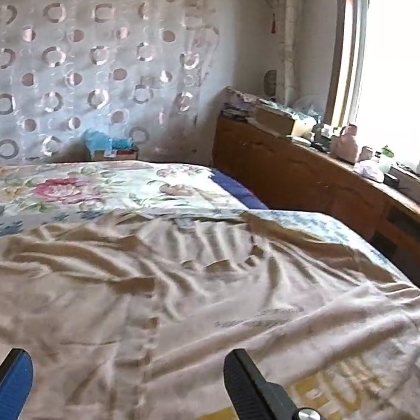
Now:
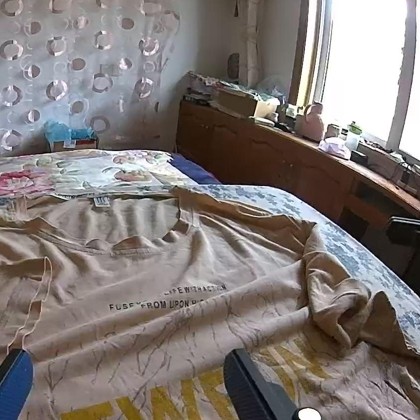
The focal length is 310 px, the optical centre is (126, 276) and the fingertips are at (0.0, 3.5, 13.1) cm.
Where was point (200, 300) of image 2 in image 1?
[287, 320]
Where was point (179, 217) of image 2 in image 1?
[254, 242]
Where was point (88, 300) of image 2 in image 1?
[198, 318]
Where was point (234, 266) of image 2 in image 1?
[306, 290]
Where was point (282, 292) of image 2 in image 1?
[348, 314]
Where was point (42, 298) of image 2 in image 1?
[157, 315]
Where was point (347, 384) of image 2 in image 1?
[397, 392]
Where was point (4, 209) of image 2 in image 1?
[94, 223]
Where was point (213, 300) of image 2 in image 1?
[298, 320]
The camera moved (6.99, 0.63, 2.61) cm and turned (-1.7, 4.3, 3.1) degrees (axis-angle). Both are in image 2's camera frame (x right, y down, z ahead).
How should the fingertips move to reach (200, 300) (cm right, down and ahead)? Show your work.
In image 1: (287, 320)
Lens distortion: too large to triangulate
Depth ≈ 24.1 cm
Right of the camera ≈ 5.9 cm
Down from the camera ≈ 1.9 cm
From the fingertips = (right, down, depth) - fingertips = (5.9, 1.9, 24.1) - (0.0, 3.5, 13.1) = (5.9, -1.6, 11.0) cm
Would closing now pinch that exact spot? no
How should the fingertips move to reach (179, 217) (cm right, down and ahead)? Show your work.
In image 1: (254, 242)
Lens distortion: too large to triangulate
Depth ≈ 34.9 cm
Right of the camera ≈ 6.1 cm
Down from the camera ≈ -6.8 cm
From the fingertips = (right, down, depth) - fingertips = (6.1, -6.8, 34.9) - (0.0, 3.5, 13.1) = (6.1, -10.3, 21.8) cm
Would closing now pinch that exact spot? no
